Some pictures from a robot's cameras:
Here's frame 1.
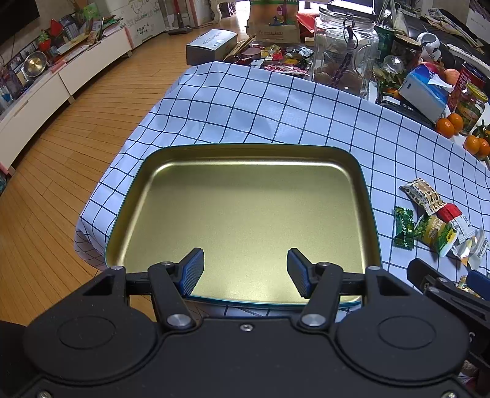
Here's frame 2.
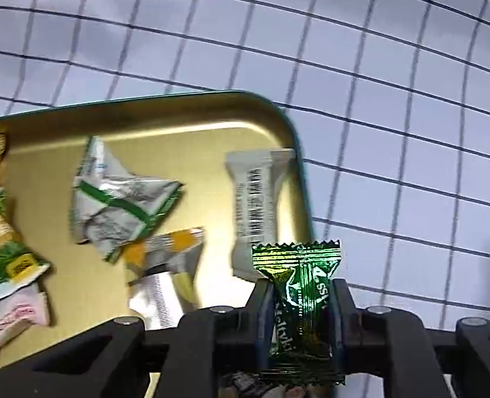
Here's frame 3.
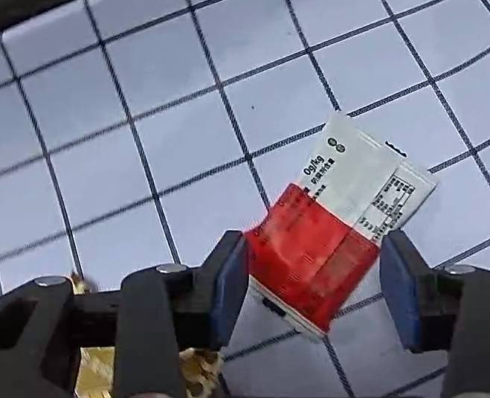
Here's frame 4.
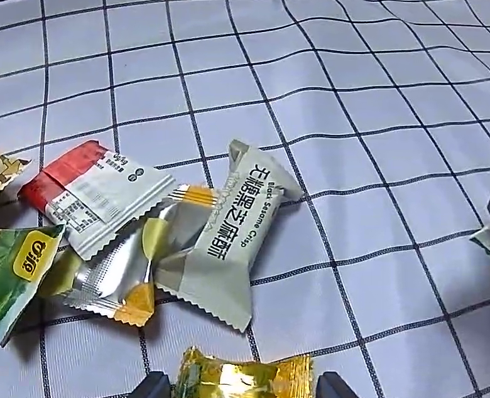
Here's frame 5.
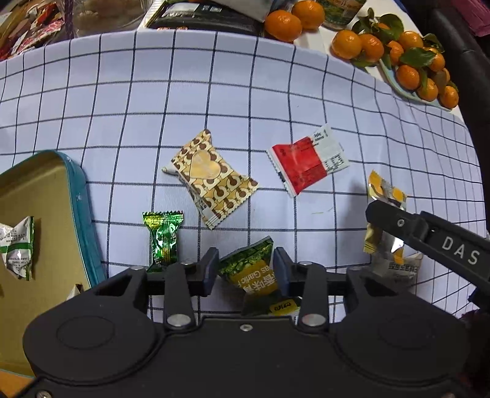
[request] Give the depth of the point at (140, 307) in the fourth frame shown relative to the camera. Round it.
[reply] Estimated at 6 inches.
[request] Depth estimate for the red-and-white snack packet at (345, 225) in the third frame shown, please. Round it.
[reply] It's roughly 8 inches from the lens.
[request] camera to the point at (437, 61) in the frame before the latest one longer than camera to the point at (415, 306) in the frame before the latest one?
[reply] yes
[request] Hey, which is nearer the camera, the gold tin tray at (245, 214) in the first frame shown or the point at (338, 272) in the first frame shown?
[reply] That would be the point at (338, 272) in the first frame shown.
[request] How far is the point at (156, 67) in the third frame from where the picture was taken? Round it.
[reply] Looks like 9 inches.
